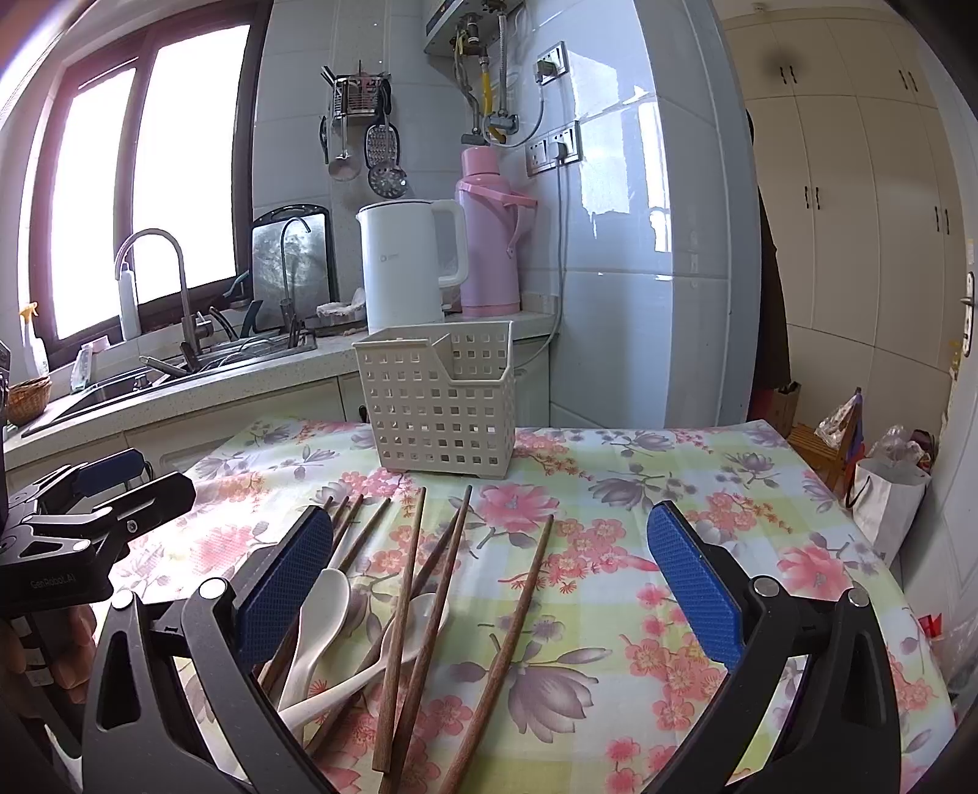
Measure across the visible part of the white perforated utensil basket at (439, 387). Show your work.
Real span ≈ 16.3 cm
Edge pixels: (432, 323), (437, 471)
Span in the image = √((437 - 432)² + (471 - 323)²) = 148 px
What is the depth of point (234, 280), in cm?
98.6
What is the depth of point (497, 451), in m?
0.371
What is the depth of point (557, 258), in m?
0.735
